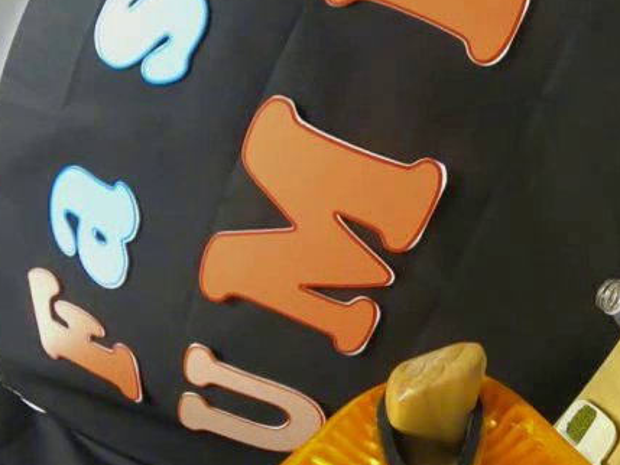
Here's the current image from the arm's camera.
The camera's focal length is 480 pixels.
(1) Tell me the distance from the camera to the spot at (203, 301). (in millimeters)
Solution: approx. 784 millimetres
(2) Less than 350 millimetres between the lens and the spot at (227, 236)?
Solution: no
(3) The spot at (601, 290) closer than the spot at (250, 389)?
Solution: yes
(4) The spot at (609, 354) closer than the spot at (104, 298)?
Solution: yes
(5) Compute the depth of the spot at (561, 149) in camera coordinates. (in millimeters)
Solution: approx. 582 millimetres
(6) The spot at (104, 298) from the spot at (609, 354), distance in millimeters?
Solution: approx. 930 millimetres
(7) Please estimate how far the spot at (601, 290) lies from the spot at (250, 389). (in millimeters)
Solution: approx. 642 millimetres
